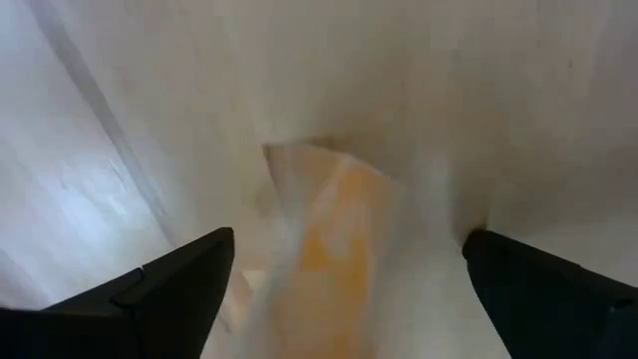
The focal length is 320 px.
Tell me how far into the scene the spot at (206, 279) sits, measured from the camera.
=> Around 3.4 in.
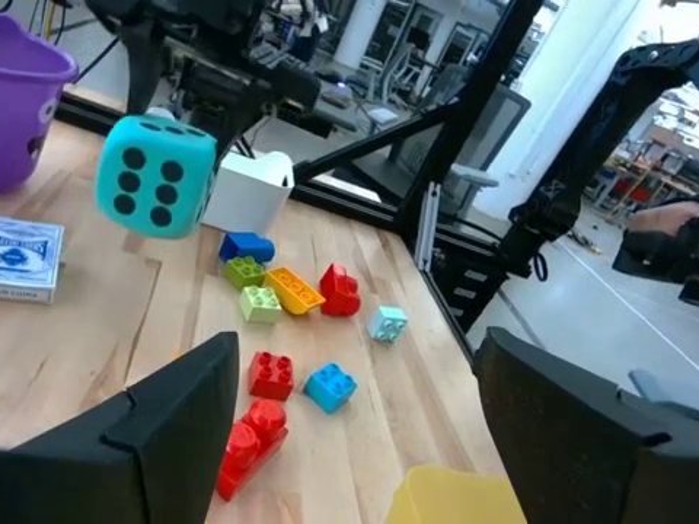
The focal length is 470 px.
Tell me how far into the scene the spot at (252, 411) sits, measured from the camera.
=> Around 12.4 in.
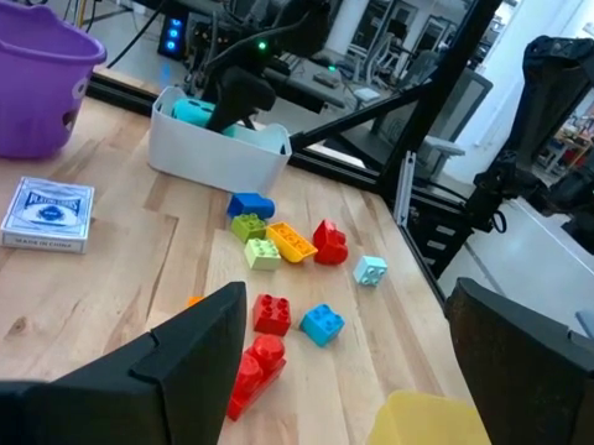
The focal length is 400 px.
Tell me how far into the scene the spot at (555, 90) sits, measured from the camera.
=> Around 28.1 in.
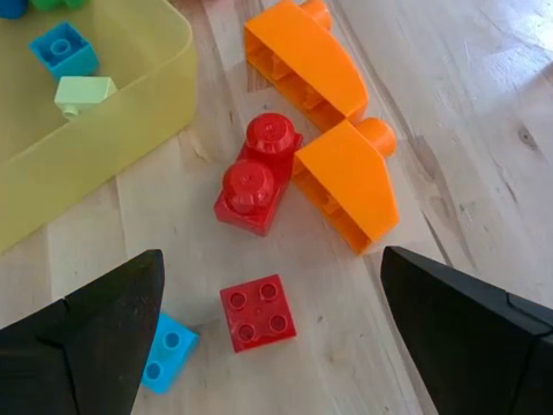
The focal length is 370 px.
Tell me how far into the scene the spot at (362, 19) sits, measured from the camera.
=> Around 11.3 in.
